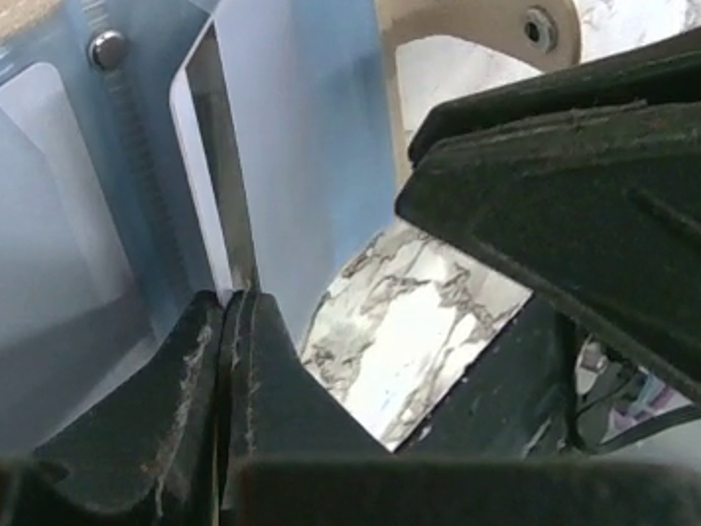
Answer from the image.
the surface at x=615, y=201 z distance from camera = 13.0 cm
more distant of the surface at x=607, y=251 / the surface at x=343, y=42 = The surface at x=343, y=42
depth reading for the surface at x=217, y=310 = 13.2 cm
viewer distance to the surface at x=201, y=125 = 13.8 cm
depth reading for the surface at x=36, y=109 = 12.5 cm
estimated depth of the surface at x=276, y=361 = 10.8 cm
